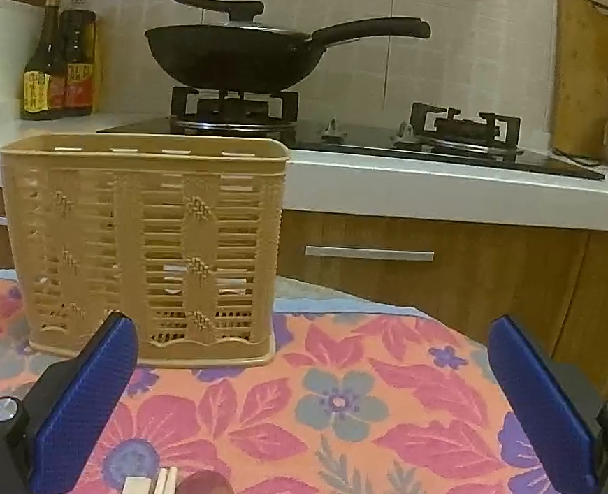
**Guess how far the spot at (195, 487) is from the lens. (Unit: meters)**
0.189 m

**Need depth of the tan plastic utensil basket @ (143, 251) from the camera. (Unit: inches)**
9.7 in

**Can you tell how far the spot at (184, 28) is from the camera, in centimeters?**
54.5 cm

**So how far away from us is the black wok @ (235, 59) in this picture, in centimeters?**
58.7 cm

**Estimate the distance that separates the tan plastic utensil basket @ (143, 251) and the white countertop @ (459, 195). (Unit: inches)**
13.0 in

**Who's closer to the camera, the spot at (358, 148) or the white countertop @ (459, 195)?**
The white countertop @ (459, 195)

